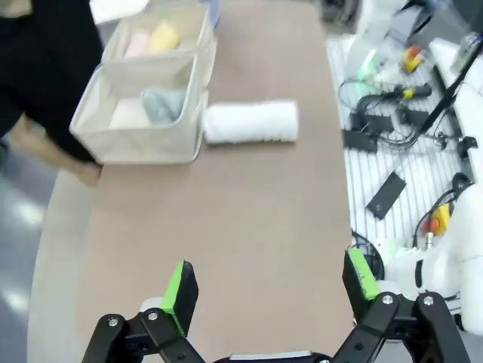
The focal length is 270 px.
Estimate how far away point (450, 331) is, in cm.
6.3
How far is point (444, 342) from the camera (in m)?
0.060
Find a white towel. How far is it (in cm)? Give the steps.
Location: (266, 121)
Edges: (204, 123), (297, 120)
Size in the image = √((297 − 204)² + (123 − 120)²) = 93 px
Real size ≈ 20.4 cm
Depth = focal length × real size ÷ size in the image = 270 × 20.4 ÷ 93 = 59.2 cm
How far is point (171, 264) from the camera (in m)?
0.536
